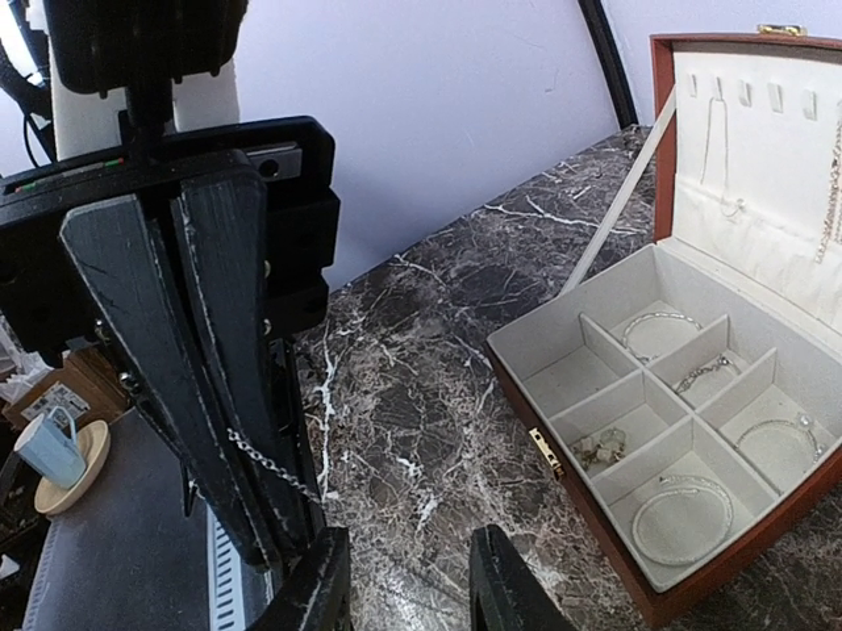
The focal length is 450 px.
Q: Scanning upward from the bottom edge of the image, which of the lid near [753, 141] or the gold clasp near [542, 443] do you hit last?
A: The lid.
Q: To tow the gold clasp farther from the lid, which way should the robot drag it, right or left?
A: Left.
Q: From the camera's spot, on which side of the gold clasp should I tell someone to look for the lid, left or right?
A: Right.
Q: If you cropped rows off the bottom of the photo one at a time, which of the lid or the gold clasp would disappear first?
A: The gold clasp.
